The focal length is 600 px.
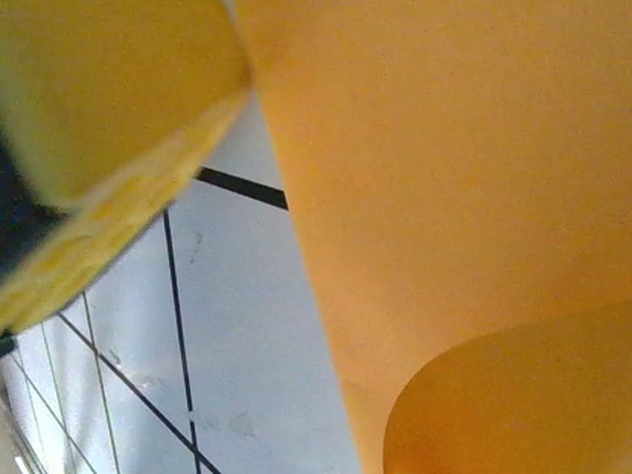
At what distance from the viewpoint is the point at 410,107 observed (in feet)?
0.311

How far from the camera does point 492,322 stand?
0.089 metres

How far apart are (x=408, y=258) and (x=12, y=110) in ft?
0.199

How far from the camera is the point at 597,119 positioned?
0.071 metres

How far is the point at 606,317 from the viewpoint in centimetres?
7.3

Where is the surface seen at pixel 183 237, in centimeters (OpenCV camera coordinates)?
(-3.7, 0.0, 17.5)

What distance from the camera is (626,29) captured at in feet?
0.217

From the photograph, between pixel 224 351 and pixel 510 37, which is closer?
pixel 510 37

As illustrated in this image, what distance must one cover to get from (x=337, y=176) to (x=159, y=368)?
133 mm

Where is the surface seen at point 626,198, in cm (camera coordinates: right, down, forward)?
(3.7, -0.5, 6.9)

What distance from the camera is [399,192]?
0.329 ft

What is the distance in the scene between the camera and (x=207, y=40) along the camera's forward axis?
0.297 feet

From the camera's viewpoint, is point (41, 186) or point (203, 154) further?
point (203, 154)

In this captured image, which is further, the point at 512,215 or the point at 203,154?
the point at 203,154

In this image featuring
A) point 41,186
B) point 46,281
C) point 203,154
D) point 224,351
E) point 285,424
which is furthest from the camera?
point 224,351

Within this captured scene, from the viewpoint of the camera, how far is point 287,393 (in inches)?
5.74

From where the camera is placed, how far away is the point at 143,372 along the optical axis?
0.233m

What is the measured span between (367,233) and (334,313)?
22mm

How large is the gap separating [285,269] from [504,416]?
6.4 cm

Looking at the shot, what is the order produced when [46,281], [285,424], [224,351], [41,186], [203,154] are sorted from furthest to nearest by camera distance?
1. [224,351]
2. [285,424]
3. [203,154]
4. [46,281]
5. [41,186]

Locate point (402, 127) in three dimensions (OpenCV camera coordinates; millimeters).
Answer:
(14, -17, 97)

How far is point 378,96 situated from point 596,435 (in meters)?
0.061
